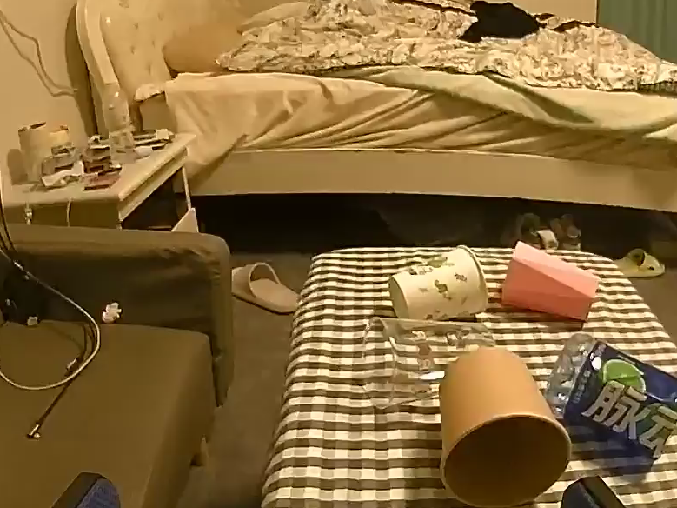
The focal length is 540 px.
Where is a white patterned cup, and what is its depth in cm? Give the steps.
Pixel: (440, 284)
Edges: (393, 306), (483, 276)
Apparent size = √((483 - 393)² + (306 - 276)²) = 95 px
Actual size ≈ 9.2 cm
Distance = focal length × actual size / apparent size = 540 × 9.2 / 95 = 52.3 cm
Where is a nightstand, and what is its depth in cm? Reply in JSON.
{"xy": [130, 191], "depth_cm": 108.9}
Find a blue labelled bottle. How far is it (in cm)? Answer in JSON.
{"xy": [616, 406], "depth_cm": 35.9}
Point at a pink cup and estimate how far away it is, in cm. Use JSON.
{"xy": [548, 280], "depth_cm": 51.4}
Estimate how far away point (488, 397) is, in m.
0.33
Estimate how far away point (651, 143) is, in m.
1.34
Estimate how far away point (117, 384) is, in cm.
78.1
